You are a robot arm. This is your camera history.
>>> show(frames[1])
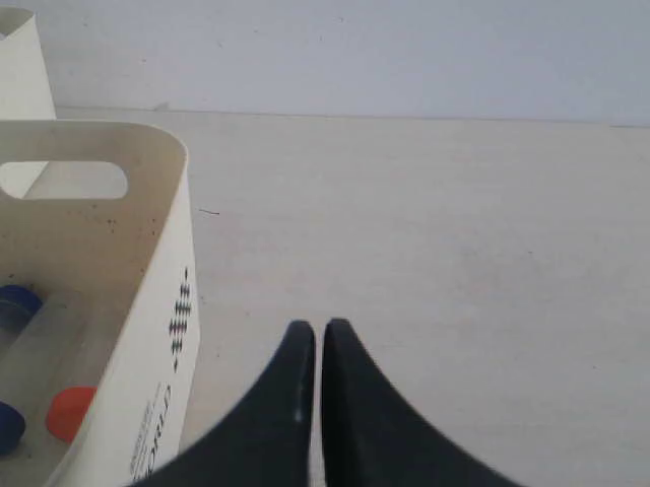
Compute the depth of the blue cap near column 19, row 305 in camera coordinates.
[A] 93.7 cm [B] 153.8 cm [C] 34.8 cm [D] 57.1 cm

C

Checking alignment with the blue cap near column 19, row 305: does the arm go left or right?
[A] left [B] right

A

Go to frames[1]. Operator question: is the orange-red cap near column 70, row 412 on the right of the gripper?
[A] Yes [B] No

B

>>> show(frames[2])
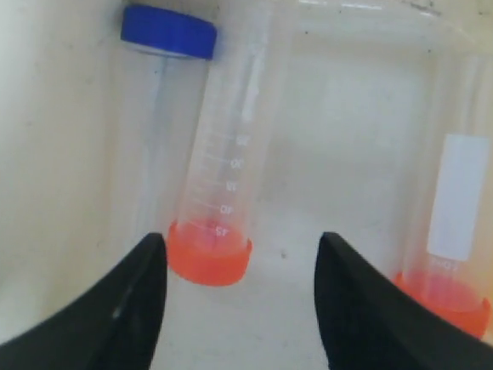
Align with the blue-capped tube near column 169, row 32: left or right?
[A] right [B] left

B

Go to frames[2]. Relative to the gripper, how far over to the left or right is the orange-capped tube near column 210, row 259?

Left by 1.2 cm

